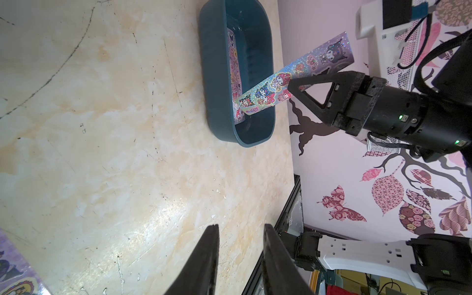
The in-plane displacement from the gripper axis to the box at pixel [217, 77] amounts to 0.031 metres left and 0.057 metres up.
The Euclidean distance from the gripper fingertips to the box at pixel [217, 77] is 0.212 metres.
